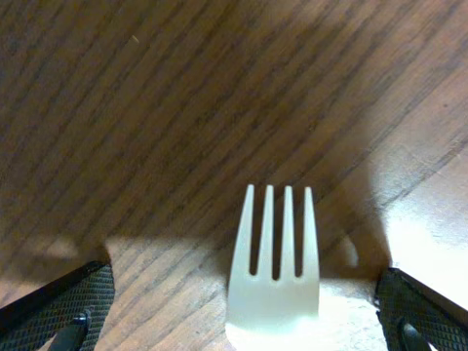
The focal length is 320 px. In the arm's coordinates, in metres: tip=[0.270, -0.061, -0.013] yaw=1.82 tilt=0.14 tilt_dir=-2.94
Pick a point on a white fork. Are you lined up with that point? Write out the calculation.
White fork: pixel (272, 313)
Spot straight below the gripper: (242, 290)
Error right in the picture ≈ 0.009 m
Error up in the picture ≈ -0.005 m
Picture right, in the arm's axes = (cos(yaw), sin(yaw)) = (cos(1.82), sin(1.82)) = (-0.247, 0.969)
Picture up, in the arm's axes = (-sin(yaw), cos(yaw)) = (-0.969, -0.247)
Move = error right × picture right + error up × picture up = 0.009 × (-0.247, 0.969) + (-0.005) × (-0.969, -0.247) = (0.003, 0.010) m
Target = tip + move = (0.270, -0.061) + (0.003, 0.010) = (0.273, -0.051) m
Distance to move = √(0.003² + 0.010²) = 0.010 m
Lined up (within 0.02 m)? 0.010 < 0.02, so yes
